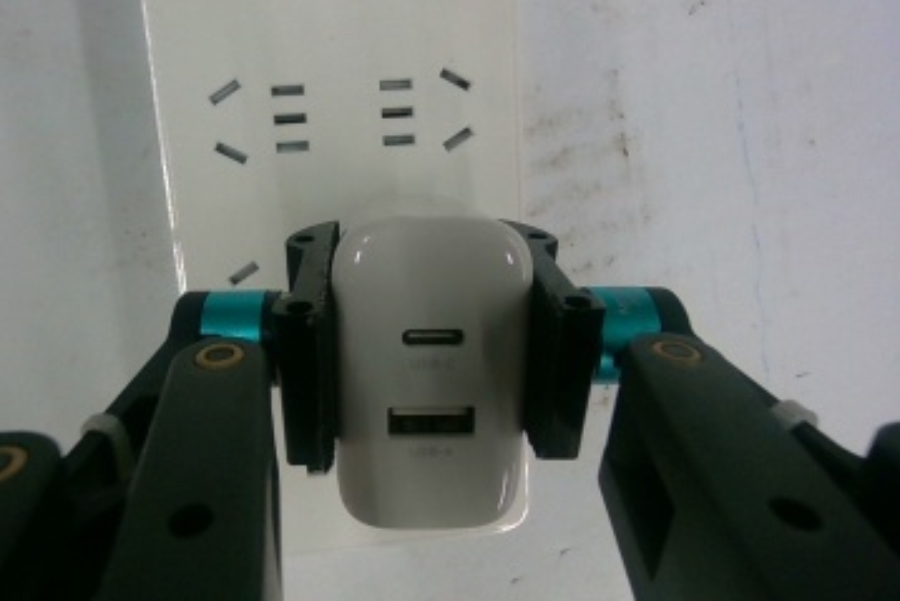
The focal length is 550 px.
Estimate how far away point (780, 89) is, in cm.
16.5
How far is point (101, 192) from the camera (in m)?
0.153
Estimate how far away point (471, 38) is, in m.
0.127
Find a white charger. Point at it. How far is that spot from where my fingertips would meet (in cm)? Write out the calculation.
Where the fingertips would meet: pixel (414, 330), depth ≈ 11.2 cm
White charger: pixel (433, 267), depth ≈ 9.1 cm
Forward = object depth - fingertip depth = 9.1 - 11.2 = -2.1 cm
Right of the fingertips ≈ 0.2 cm
Down from the fingertips ≈ -1.2 cm
Total distance = √(forward² + right² + down²) = √((-2.1)² + 0.2² + (-1.2)²) = 2.4 cm
